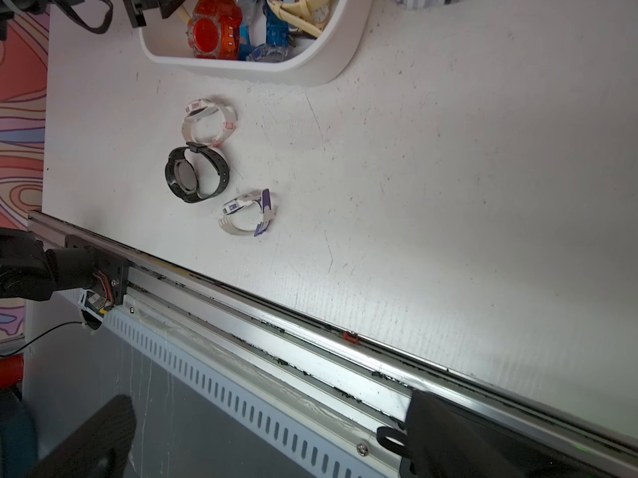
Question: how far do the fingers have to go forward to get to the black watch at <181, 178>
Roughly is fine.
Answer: 27 centimeters

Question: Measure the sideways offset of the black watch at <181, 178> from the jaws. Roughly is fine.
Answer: left: 11 centimeters

